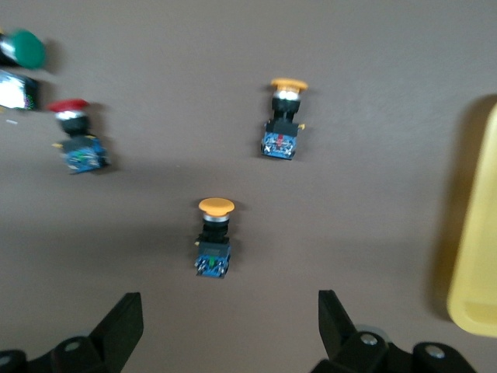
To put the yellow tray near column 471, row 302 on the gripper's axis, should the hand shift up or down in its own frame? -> Down.
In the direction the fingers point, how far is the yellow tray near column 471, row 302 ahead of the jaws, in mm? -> 172 mm.
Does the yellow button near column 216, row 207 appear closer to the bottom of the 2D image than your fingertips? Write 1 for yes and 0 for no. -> 0.
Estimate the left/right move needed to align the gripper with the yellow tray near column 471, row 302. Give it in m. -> 0.271 m to the right.
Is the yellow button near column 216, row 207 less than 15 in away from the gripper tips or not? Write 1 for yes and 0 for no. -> 1
